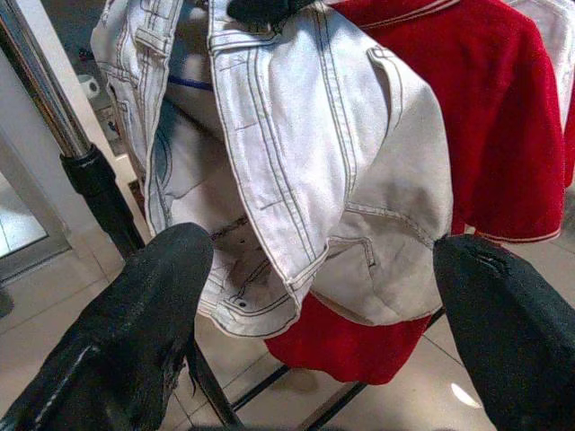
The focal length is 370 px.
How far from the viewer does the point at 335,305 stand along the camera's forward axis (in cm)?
41.8

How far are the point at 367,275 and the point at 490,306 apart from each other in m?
0.301

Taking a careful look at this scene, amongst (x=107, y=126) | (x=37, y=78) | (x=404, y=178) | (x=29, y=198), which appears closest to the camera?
(x=37, y=78)

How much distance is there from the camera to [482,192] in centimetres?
38.7

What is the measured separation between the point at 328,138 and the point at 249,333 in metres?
0.169

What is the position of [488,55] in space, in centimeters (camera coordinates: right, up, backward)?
(17.4, 13.9, -31.6)

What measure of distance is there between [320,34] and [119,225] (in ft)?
0.688

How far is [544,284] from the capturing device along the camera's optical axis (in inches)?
2.76

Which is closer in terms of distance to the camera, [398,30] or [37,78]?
[37,78]

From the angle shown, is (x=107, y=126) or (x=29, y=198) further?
(x=29, y=198)

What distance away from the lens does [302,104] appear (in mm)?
231

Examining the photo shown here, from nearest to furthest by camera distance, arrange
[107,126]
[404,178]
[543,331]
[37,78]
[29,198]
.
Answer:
[543,331], [37,78], [404,178], [107,126], [29,198]

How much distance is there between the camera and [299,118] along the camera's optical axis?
231 millimetres

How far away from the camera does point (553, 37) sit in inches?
13.88

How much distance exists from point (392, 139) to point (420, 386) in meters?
0.724

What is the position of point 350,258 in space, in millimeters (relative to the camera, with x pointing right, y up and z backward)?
(62, -44, -370)

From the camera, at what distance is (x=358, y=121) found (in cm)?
24.6

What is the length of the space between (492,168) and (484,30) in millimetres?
130

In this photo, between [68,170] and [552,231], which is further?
[552,231]

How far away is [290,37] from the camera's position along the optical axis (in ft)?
0.757

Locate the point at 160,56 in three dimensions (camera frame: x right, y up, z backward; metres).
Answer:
(-0.084, 0.104, -0.238)

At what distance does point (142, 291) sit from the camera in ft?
0.220
